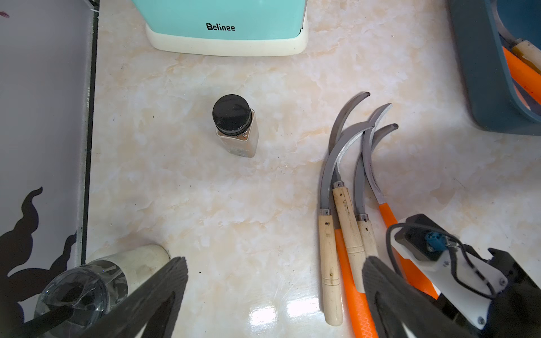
Question: To wedge a folded napkin into the gap between the outermost orange handle at pixel [363, 325] and the small black-capped jar at pixel [234, 115], which side of the outermost orange handle at pixel [363, 325] should it go against, from the camera's view: right or left?
Answer: left

Question: Which way should the gripper drift, left or right, to bump into the outermost orange handle at pixel [363, 325]?
Answer: right

